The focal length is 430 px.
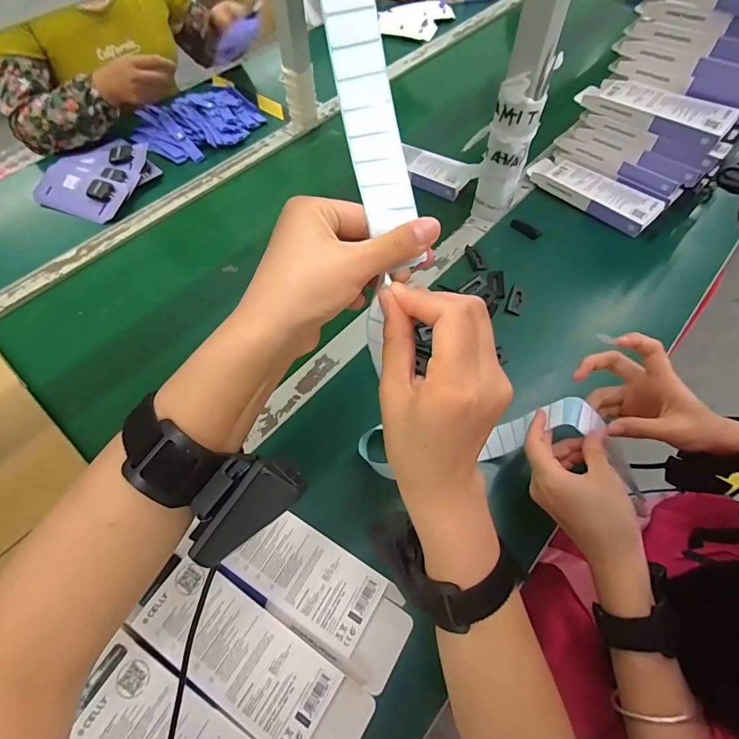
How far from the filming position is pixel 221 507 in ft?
0.738

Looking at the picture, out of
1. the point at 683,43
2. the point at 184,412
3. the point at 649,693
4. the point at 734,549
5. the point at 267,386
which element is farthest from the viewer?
the point at 683,43

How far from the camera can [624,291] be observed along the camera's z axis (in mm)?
614

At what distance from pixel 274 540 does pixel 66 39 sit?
0.997 m

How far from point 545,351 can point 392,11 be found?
1.094 meters

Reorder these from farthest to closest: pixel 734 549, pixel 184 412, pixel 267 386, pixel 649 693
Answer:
pixel 734 549 → pixel 649 693 → pixel 267 386 → pixel 184 412

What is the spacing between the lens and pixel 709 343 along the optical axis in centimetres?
156.9

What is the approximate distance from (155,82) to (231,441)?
0.851m

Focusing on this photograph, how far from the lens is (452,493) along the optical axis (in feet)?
0.800

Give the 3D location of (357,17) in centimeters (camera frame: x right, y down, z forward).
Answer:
(-0.7, -20.6, 24.9)

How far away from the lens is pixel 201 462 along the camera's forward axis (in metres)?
0.212

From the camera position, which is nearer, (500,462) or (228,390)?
(228,390)

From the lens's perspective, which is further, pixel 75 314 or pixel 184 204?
pixel 184 204

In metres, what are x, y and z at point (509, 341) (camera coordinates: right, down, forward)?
(0.187, -0.038, 0.574)

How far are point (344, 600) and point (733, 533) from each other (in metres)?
0.385

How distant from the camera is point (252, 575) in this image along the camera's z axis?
390 millimetres

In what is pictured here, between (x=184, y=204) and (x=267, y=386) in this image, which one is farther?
(x=184, y=204)

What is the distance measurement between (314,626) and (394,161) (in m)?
0.377

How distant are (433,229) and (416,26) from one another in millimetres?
1136

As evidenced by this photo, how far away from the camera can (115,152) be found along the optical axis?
30.40 inches

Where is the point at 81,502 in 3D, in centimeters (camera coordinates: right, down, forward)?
(-14.1, 6.5, 20.4)

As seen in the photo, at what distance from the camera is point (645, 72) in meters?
0.664

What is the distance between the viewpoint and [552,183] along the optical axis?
27.92 inches
